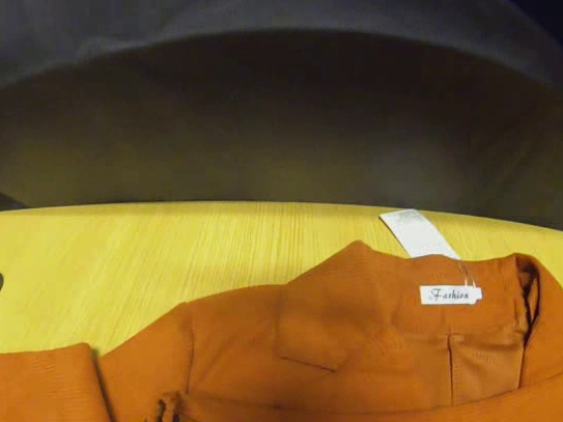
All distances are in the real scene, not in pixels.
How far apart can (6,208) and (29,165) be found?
0.440 ft

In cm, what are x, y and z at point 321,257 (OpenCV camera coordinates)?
(3.4, 4.1, 27.0)

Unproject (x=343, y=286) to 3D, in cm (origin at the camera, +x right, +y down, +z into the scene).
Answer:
(4.3, 5.3, 21.4)

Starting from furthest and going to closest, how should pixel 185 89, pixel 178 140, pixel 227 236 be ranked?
pixel 227 236
pixel 178 140
pixel 185 89

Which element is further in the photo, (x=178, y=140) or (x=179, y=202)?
(x=179, y=202)

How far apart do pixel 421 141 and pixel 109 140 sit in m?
0.25

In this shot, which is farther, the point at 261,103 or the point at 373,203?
the point at 373,203

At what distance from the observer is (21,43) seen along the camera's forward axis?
153mm

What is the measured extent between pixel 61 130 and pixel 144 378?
0.755ft

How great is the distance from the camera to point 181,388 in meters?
0.17

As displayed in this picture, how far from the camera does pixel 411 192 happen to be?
0.977 ft

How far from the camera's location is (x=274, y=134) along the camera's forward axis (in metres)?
0.25

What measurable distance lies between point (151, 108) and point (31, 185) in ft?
0.63

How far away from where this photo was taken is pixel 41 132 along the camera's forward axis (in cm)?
22.3

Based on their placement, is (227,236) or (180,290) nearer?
(180,290)

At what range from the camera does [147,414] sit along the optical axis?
14.8 cm

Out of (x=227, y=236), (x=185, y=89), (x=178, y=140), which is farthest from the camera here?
(x=227, y=236)

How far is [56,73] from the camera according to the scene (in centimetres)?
17.9

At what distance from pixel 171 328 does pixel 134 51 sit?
0.692ft

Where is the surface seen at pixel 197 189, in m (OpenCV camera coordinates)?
(-0.076, -0.024, 0.304)

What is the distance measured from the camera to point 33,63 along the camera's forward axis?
0.17 meters

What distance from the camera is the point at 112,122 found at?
22.7cm

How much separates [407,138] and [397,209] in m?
0.09
